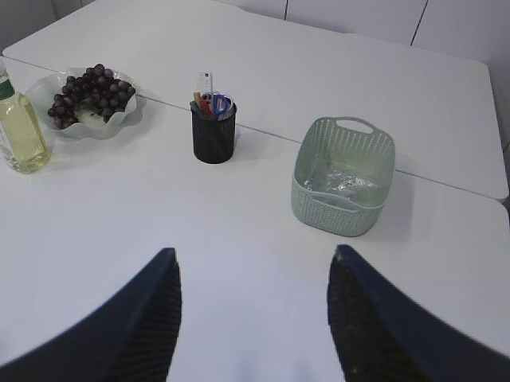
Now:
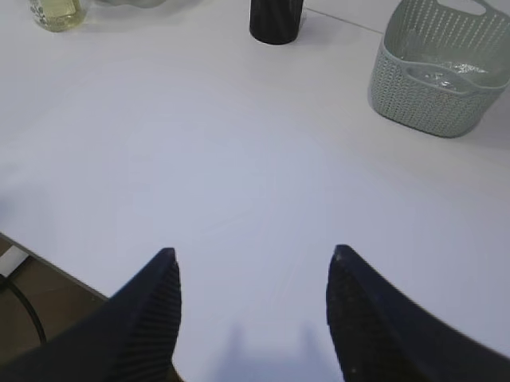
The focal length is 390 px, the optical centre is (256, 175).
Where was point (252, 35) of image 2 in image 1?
[196, 157]
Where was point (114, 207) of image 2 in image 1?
hidden
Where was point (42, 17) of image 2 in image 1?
[15, 164]
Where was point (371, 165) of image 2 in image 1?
[296, 270]
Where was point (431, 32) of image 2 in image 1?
[336, 145]
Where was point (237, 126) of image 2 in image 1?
[188, 247]
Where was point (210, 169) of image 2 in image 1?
hidden
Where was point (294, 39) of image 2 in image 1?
[231, 156]
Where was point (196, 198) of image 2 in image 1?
hidden
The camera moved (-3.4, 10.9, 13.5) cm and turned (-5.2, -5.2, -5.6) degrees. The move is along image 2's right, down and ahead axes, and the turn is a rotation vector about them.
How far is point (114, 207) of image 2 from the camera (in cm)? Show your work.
Match in image 1: hidden, so can't triangulate
Estimated depth ≈ 40.0 cm
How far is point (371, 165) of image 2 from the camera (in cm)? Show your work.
Match in image 1: (296, 270)
Lens distortion: small
With the camera's turn undone = (296, 270) rotated by (5.2, 5.2, 5.6) degrees = (323, 239)
Parallax in y = 239 - 165 = 74 px
Pixels from centre = 239 - 175 = 64 px
Depth = (focal length * move down - pixels from centre * move ahead) / parallax = (390 * 10.9 - 64 * 13.5) / 74 = (4251 - 864) / 74 = 3387 / 74 = 45.8 cm
